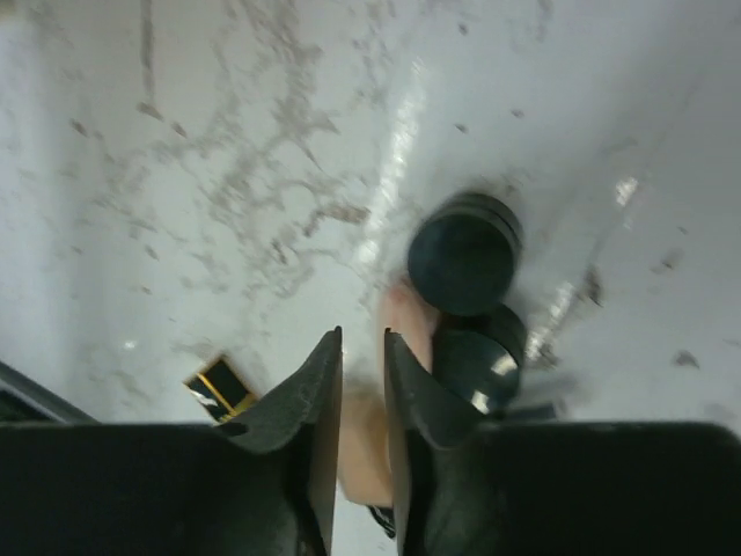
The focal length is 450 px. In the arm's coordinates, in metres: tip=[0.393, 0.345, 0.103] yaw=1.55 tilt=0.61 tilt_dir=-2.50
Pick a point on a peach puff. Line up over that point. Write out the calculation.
Peach puff: at (398, 309)
Going straight down, the gripper lands at: (412, 284)
Error right in the picture ≈ -0.008 m
Error up in the picture ≈ -0.017 m
Picture right, in the arm's axes = (cos(yaw), sin(yaw)) = (cos(1.55), sin(1.55)) = (0.021, 1.000)
Picture up, in the arm's axes = (-sin(yaw), cos(yaw)) = (-1.000, 0.021)
Move = error right × picture right + error up × picture up = -0.008 × (0.021, 1.000) + (-0.017) × (-1.000, 0.021) = (0.017, -0.008) m
New position = tip + move = (0.393, 0.345) + (0.017, -0.008) = (0.410, 0.337) m
Distance to move = √(0.017² + (-0.008)²) = 0.019 m
Lined up before moving (within 0.02 m)? 0.019 < 0.02, so yes
